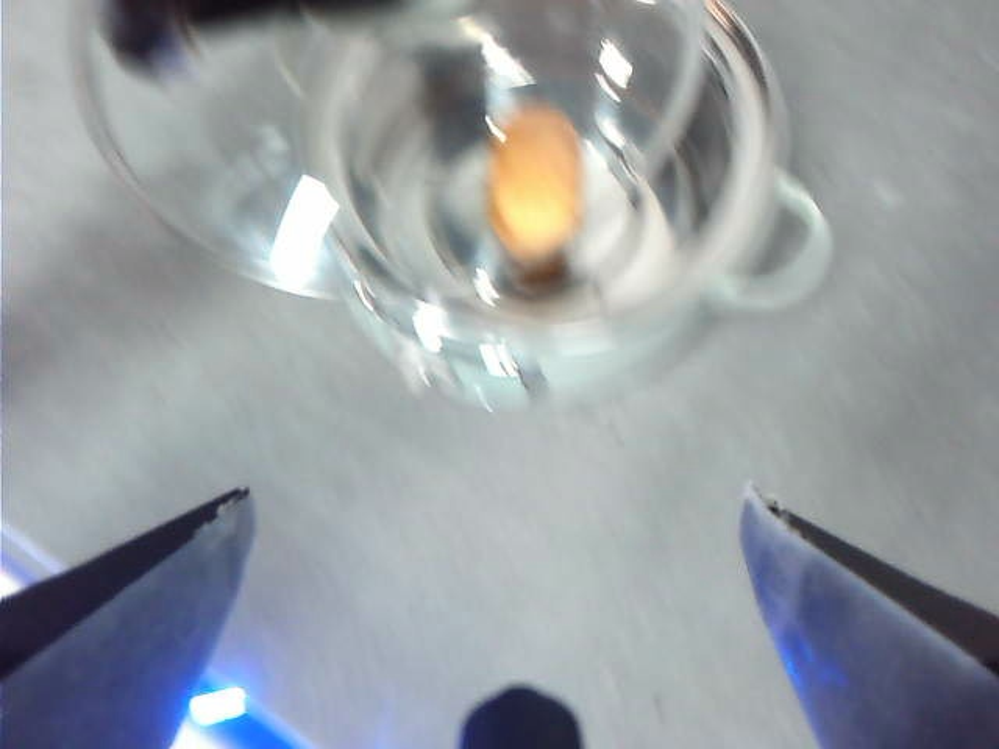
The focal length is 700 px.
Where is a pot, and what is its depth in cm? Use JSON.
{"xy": [765, 266], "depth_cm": 47.6}
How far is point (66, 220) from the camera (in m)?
0.490
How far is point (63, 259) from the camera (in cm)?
48.4
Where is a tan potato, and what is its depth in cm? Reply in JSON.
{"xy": [534, 183], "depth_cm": 38.7}
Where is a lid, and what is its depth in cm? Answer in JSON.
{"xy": [189, 156], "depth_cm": 50.1}
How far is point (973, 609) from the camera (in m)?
0.091
